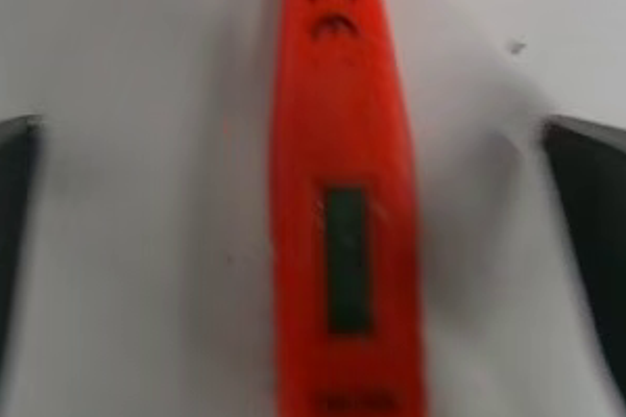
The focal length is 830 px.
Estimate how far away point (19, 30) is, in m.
0.105
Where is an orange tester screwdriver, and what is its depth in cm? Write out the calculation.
Location: (341, 151)
Endpoints: (272, 127), (405, 122)
Span in pixels = √((405 − 272)² + (127 − 122)²) = 133 px
Actual span ≈ 1.5 cm
Distance from the camera = focal length × actual span ÷ span in pixels = 830 × 1.5 ÷ 133 = 9.4 cm
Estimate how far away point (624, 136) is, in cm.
9.2
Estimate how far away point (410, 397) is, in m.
0.090
